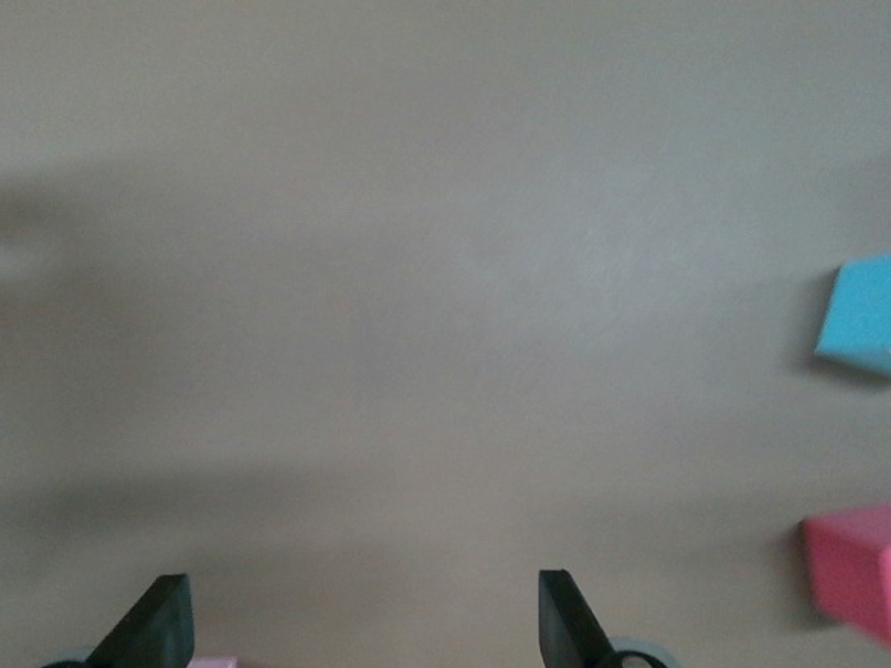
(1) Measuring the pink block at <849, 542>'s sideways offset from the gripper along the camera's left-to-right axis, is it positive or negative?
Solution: positive
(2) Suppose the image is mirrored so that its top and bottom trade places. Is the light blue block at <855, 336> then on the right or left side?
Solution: right
